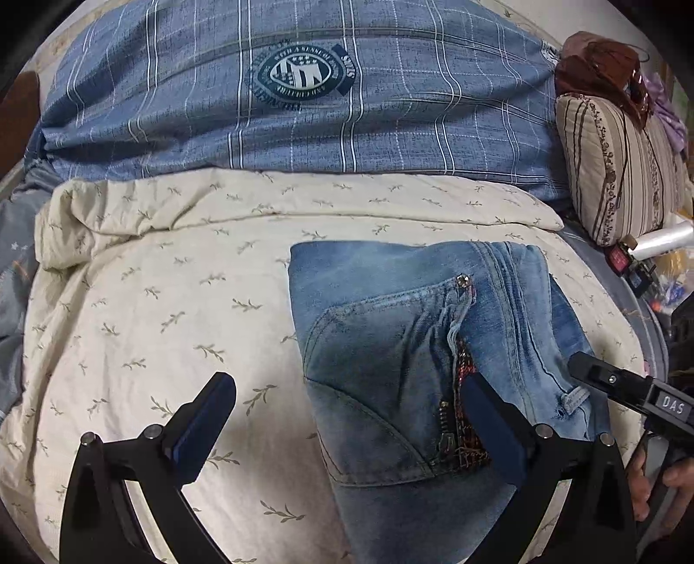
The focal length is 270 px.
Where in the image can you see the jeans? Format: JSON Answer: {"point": [412, 347]}
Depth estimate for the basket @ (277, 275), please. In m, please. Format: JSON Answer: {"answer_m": null}
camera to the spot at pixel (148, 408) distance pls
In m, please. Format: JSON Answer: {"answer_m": 0.139}
